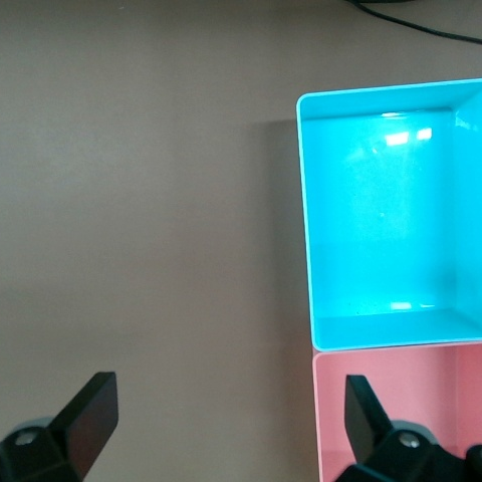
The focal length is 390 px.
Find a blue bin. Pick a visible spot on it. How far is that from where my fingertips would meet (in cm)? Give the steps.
Where the fingertips would meet: at (234, 384), depth ~ 16.4 cm
Blue bin: at (402, 161), depth ~ 56.5 cm
Ahead = object depth - fingertip depth = 56.5 - 16.4 = 40.1 cm
Right of the fingertips ~ 21.7 cm
Down from the fingertips ~ -17.9 cm
Total distance = sqrt(ahead**2 + right**2 + down**2) = sqrt(40.1**2 + 21.7**2 + (-17.9)**2) = 49.0 cm
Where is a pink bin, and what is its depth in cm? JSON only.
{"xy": [442, 387], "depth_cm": 60.1}
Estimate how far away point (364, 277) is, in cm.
58.8
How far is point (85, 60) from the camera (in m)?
0.559
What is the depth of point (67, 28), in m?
0.554
